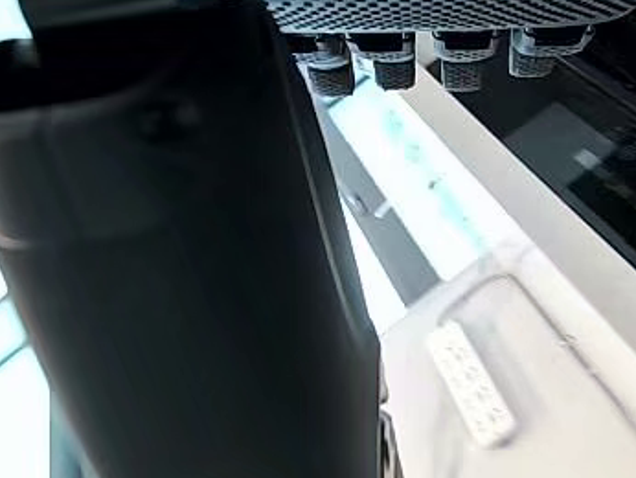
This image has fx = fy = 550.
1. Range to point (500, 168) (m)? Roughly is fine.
~0.45 metres
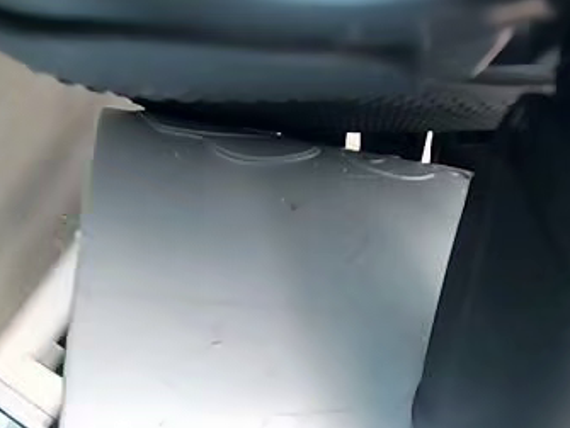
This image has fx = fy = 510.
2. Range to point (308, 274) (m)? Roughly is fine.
~0.08 metres
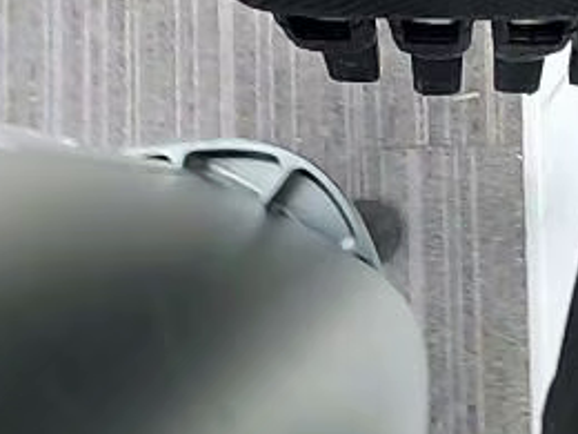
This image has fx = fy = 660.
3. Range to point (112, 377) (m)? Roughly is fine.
~0.14 metres
